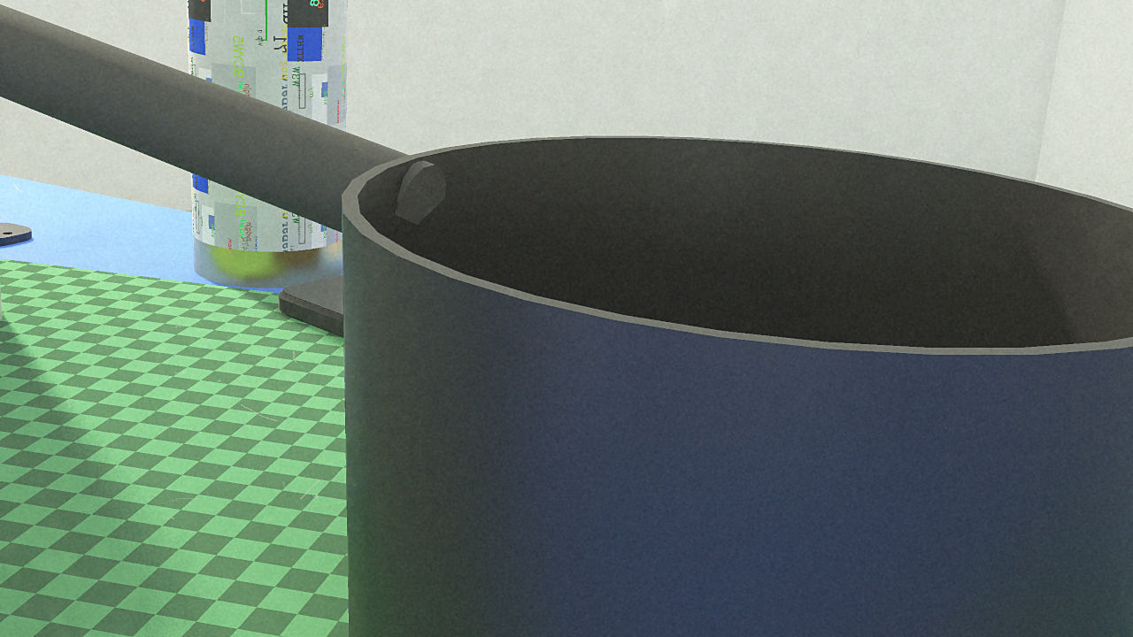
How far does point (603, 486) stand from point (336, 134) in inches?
5.30

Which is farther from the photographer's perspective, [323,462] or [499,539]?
[323,462]

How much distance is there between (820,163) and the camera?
1.099 ft

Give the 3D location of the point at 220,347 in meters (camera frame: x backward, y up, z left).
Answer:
(-0.447, -0.010, 0.117)

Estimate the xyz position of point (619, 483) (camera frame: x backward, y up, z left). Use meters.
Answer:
(-0.191, -0.024, -0.008)

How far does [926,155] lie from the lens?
174.59 inches

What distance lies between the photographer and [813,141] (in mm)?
4249

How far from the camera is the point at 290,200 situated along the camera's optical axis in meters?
0.294

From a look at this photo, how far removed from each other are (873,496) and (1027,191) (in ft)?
0.487

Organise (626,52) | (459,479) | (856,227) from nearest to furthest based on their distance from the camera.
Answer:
(459,479)
(856,227)
(626,52)

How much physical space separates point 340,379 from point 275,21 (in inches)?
6.01

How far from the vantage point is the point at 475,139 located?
380.8cm

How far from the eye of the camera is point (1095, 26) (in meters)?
4.349

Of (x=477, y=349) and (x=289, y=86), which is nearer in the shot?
(x=477, y=349)

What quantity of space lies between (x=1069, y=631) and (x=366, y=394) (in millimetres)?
121

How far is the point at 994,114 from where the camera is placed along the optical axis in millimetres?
4492

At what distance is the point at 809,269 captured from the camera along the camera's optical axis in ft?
1.123

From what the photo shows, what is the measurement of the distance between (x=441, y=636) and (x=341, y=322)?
252mm

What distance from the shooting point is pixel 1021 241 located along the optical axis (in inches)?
12.19

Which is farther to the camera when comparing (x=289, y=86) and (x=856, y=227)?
(x=289, y=86)

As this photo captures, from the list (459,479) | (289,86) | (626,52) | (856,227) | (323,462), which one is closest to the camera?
(459,479)

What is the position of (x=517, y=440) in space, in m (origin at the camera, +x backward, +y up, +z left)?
(-0.198, -0.018, 0.007)

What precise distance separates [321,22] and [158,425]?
0.628 feet
